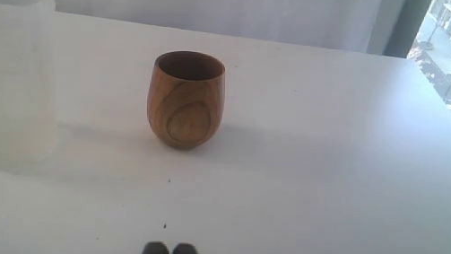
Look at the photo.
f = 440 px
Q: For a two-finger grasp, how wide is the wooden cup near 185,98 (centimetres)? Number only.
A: 7.1
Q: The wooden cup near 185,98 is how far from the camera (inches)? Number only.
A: 15.3
